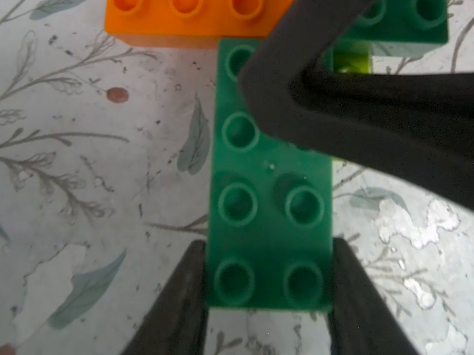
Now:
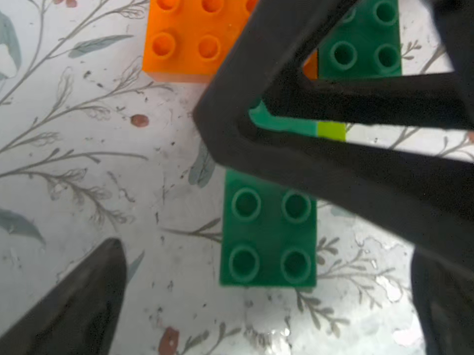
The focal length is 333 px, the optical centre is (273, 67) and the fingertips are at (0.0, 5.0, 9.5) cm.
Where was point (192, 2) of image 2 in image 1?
out of view
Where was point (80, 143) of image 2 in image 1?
[47, 123]
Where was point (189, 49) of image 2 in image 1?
[161, 2]
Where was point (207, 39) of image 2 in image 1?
out of view
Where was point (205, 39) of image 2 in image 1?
out of view
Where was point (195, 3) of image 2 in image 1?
out of view
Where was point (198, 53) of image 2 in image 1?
[173, 6]
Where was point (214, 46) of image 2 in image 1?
out of view
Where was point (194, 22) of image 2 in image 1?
out of view
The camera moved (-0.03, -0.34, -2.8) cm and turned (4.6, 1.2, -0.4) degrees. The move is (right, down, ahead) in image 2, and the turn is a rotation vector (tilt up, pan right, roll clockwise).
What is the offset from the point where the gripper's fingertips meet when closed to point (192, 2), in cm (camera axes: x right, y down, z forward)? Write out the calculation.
Match in image 1: out of view, so can't triangulate
Estimated depth ≈ 12.7 cm
Right of the camera ≈ -3.1 cm
Down from the camera ≈ -2.3 cm
From the fingertips = (right, down, depth) - fingertips = (-3.1, -2.3, 12.7) - (0.0, 5.0, 9.5) = (-3.1, -7.3, 3.2) cm
Between the fingers? no
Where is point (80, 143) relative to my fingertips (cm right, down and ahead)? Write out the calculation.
Match in image 1: (47, 123)
Lens distortion: small
With the camera's turn undone = (47, 123) rotated by (-4.6, -1.2, 0.4) degrees = (32, 150)
Disparity in x = 32 - 80 = -48 px
Pixels from centre = 32 - 273 = -241 px
Depth = (focal length * move right - pixels from centre * move ahead) / disparity = (333 * (-0.03) - (-241) * (-2.8)) / (-48) = (-9.99 - 674.8) / (-48) = -684.79 / (-48) = 14.3 cm
Right of the camera ≈ -8.2 cm
Down from the camera ≈ 3.1 cm
From the fingertips = (right, down, depth) - fingertips = (-8.2, 3.1, 14.3) - (0.0, 5.0, 9.5) = (-8.2, -1.9, 4.8) cm
Between the fingers? no
